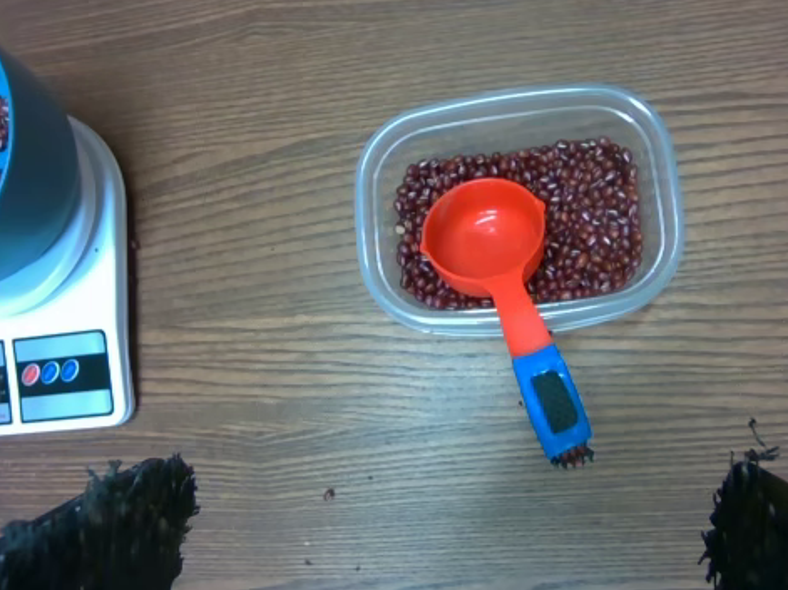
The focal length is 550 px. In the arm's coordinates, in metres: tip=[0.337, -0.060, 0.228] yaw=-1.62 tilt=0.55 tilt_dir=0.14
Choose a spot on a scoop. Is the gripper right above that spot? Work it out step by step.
Scoop: at (484, 226)
Where the gripper would land: (506, 392)
Offset right in the picture ≈ -0.011 m
Offset up in the picture ≈ 0.095 m
Picture right, in the arm's axes = (cos(yaw), sin(yaw)) = (cos(-1.62), sin(-1.62)) = (-0.049, -0.999)
Picture up, in the arm's axes = (-sin(yaw), cos(yaw)) = (0.999, -0.049)
Move = offset right × picture right + offset up × picture up = -0.011 × (-0.049, -0.999) + 0.095 × (0.999, -0.049) = (0.095, 0.006) m
Goal = tip + move = (0.337, -0.060) + (0.095, 0.006) = (0.432, -0.054) m
Length of the move = √(0.095² + 0.006²) = 0.095 m
Lined up (within 0.02 m)? 0.095 ≥ 0.02, so no
